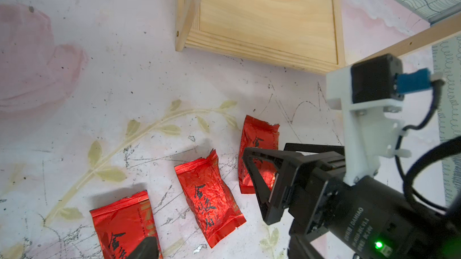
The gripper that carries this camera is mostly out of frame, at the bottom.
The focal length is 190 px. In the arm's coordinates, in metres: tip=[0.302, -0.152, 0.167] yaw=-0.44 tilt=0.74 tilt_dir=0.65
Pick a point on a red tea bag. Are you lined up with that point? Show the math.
Red tea bag: at (260, 134)
Going straight down, the gripper lands at: (175, 203)
Offset right in the image ~ 0.106 m
Offset up in the image ~ 0.084 m
Image right, in the arm's axes = (cos(yaw), sin(yaw)) = (cos(-0.44), sin(-0.44)) = (0.905, -0.426)
Image up, in the arm's axes = (-sin(yaw), cos(yaw)) = (0.426, 0.905)
Move = offset right * image right + offset up * image up = 0.106 * (0.905, -0.426) + 0.084 * (0.426, 0.905) = (0.132, 0.031) m
New position = tip + move = (0.302, -0.152) + (0.132, 0.031) = (0.434, -0.121) m
Distance to move = sqrt(0.132**2 + 0.031**2) = 0.136 m
Lined up (within 0.02 m)? 0.136 >= 0.02, so no
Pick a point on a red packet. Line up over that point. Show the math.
Red packet: at (208, 195)
Going straight down, the gripper lands at: (175, 203)
Offset right in the image ~ 0.032 m
Offset up in the image ~ 0.011 m
Image right, in the arm's axes = (cos(yaw), sin(yaw)) = (cos(-0.44), sin(-0.44)) = (0.905, -0.426)
Image up, in the arm's axes = (-sin(yaw), cos(yaw)) = (0.426, 0.905)
Move = offset right * image right + offset up * image up = 0.032 * (0.905, -0.426) + 0.011 * (0.426, 0.905) = (0.034, -0.004) m
New position = tip + move = (0.302, -0.152) + (0.034, -0.004) = (0.336, -0.156) m
Distance to move = sqrt(0.034**2 + (-0.004)**2) = 0.034 m
Lined up to begin with (within 0.02 m)? 0.034 >= 0.02, so no
